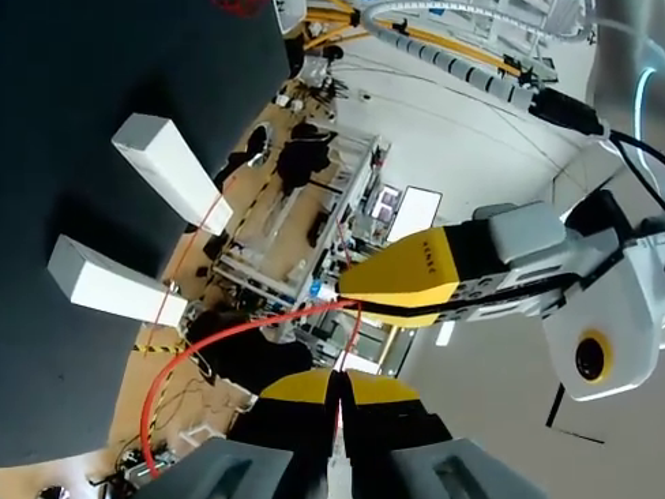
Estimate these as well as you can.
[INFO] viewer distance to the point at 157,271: 21.8 inches
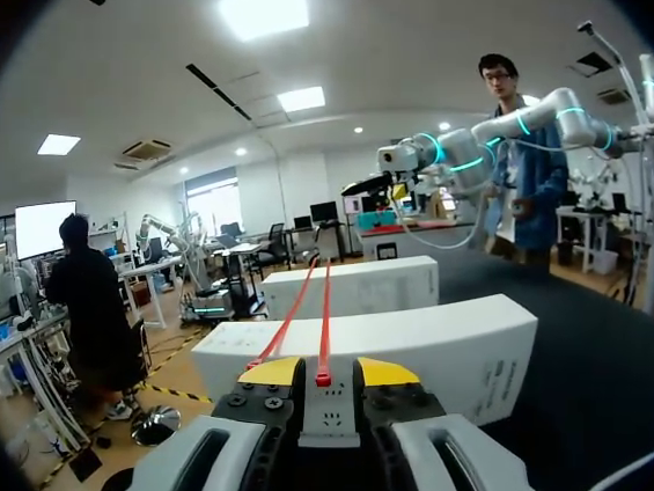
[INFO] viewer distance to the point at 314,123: 146.9 inches
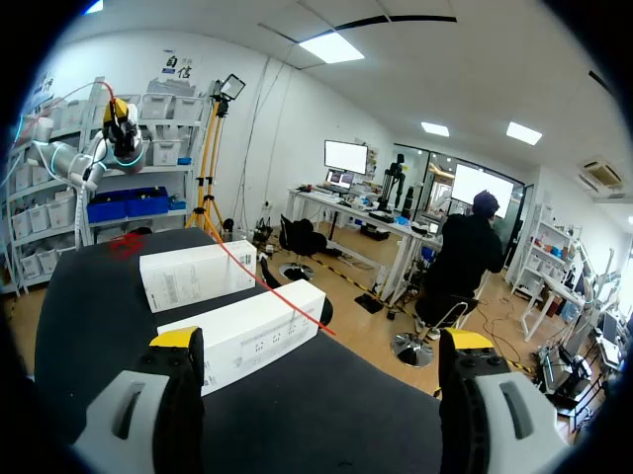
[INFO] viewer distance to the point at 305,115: 114.7 inches
